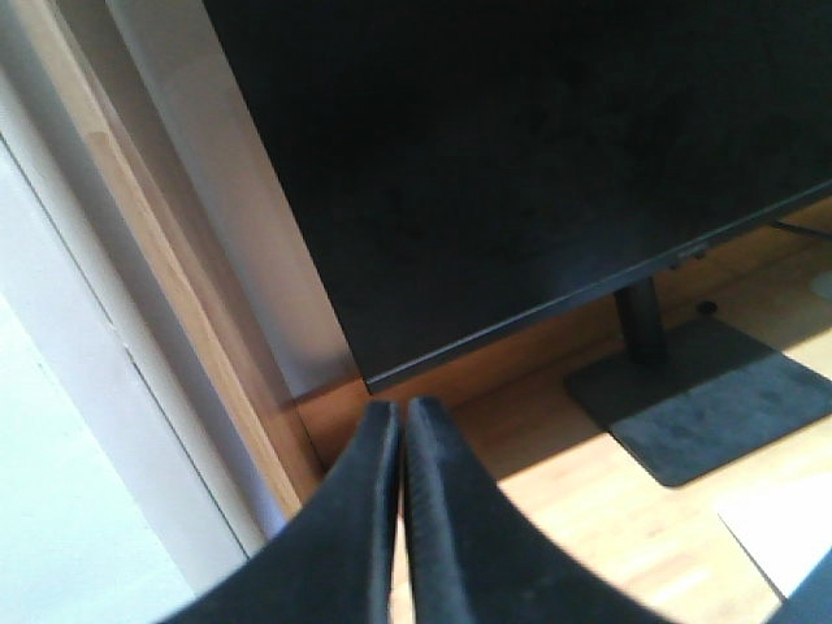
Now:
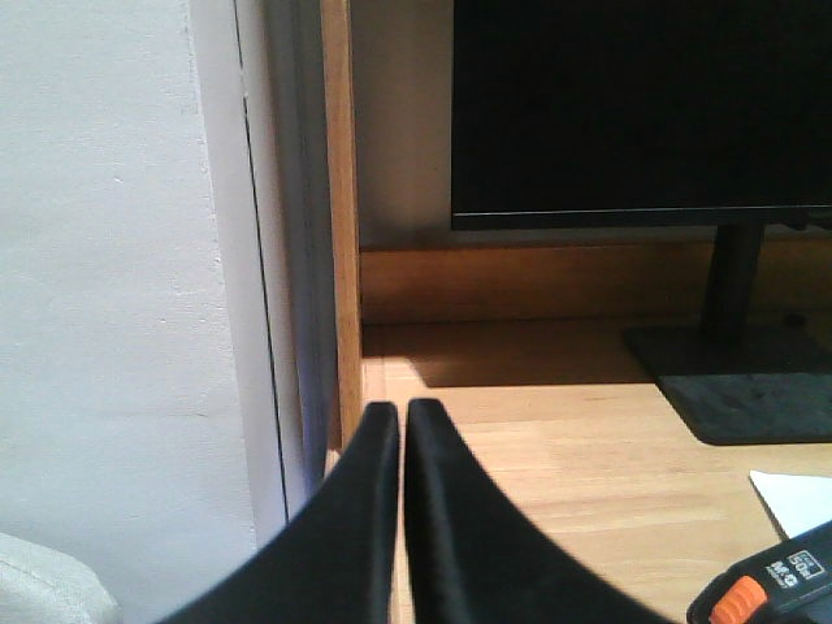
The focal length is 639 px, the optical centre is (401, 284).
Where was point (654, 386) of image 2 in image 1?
[609, 437]
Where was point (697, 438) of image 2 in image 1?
[662, 486]
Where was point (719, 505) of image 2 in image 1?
[702, 559]
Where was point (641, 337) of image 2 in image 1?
[581, 382]
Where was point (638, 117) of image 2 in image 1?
[497, 233]
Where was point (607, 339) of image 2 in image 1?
[553, 396]
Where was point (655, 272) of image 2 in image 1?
[571, 313]
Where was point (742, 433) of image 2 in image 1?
[699, 465]
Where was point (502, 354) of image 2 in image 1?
hidden
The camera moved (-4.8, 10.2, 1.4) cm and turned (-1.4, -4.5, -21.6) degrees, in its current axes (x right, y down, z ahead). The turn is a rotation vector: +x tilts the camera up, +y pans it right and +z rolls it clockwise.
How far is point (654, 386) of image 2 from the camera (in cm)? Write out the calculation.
In image 1: (609, 437)
Lens distortion: small
Without the rotation = (609, 437) rotated by (1.4, 4.5, 21.6) degrees = (593, 501)
Shift in y = 501 - 386 = 115 px
Pixels from centre = 501 - 284 = 217 px
Depth = (focal length * move down - pixels from centre * move ahead) / shift = (639 * 10.2 - 217 * 1.4) / 115 = (6517.8 - 303.8) / 115 = 6214 / 115 = 54.0 cm
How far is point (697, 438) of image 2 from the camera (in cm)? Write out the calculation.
In image 1: (662, 486)
Lens distortion: small
Without the rotation = (662, 486) rotated by (1.4, 4.5, 21.6) degrees = (625, 568)
Shift in y = 568 - 438 = 130 px
Pixels from centre = 568 - 284 = 284 px
Depth = (focal length * move down - pixels from centre * move ahead) / shift = (639 * 10.2 - 284 * 1.4) / 130 = (6517.8 - 397.6) / 130 = 6120.2 / 130 = 47.1 cm
